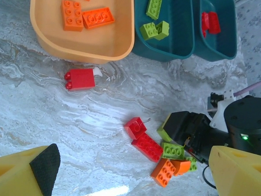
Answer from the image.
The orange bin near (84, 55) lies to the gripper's left.
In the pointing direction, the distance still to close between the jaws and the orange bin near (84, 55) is 0.184 m.
